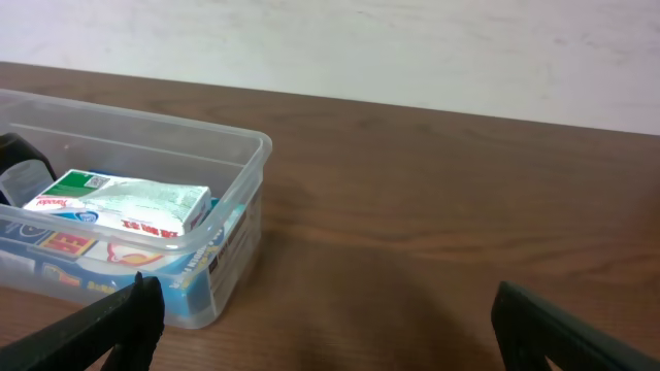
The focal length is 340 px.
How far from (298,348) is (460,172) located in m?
0.297

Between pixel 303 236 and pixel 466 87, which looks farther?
pixel 466 87

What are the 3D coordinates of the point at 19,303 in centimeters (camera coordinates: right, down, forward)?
(-22.5, 8.7, 24.2)

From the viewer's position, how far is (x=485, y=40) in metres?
0.492

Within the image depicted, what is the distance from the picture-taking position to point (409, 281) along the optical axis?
28.2cm

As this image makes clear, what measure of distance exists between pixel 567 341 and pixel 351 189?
1.035ft

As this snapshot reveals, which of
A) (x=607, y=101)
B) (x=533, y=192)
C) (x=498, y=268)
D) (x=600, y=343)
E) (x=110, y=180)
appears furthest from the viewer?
(x=607, y=101)

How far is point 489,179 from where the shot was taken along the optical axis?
414 mm

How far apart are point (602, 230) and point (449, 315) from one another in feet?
0.730

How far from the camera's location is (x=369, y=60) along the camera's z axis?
1.732 ft

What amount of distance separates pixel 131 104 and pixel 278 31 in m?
0.254

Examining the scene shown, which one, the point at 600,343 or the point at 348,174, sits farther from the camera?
the point at 348,174

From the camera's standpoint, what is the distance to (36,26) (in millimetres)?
568

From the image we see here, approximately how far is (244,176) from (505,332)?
0.178 meters

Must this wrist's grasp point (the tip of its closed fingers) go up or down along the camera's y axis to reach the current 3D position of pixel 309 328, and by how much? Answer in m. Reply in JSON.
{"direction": "down", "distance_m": 0.070}

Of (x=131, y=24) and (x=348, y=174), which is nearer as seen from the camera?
(x=348, y=174)

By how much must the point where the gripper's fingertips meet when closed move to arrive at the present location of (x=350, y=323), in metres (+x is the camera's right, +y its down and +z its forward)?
(0.017, 0.068, 0.153)

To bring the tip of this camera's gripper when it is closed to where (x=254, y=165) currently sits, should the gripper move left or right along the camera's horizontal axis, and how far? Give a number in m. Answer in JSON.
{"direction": "left", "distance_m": 0.052}

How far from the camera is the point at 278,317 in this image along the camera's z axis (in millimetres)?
247

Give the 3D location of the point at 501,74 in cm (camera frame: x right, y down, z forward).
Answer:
(27.2, -17.1, 51.8)

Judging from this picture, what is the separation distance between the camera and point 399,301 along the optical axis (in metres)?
0.265

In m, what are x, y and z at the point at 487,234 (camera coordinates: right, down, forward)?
(0.161, 0.051, 0.334)

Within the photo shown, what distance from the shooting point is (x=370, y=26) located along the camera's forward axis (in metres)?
0.497

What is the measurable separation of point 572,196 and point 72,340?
1.567 feet

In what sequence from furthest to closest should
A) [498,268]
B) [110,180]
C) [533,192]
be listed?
1. [533,192]
2. [498,268]
3. [110,180]

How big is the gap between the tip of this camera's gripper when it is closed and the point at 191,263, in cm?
14.1

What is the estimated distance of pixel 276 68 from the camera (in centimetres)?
55.4
